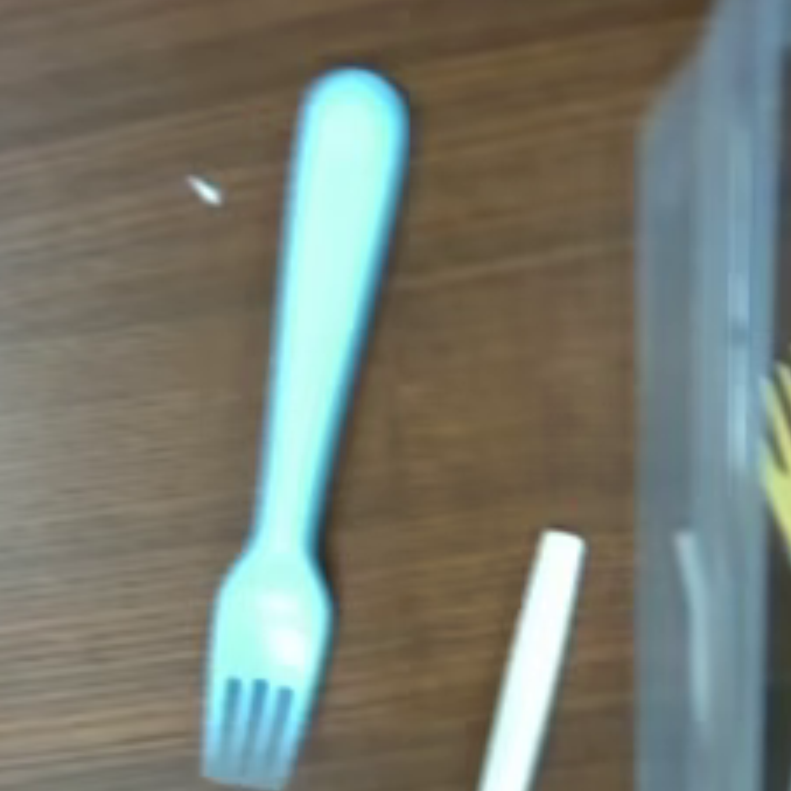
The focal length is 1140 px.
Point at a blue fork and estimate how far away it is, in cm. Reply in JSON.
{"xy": [264, 638], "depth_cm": 26.2}
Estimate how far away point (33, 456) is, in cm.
26.0
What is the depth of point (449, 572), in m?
0.27
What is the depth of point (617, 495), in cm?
26.4
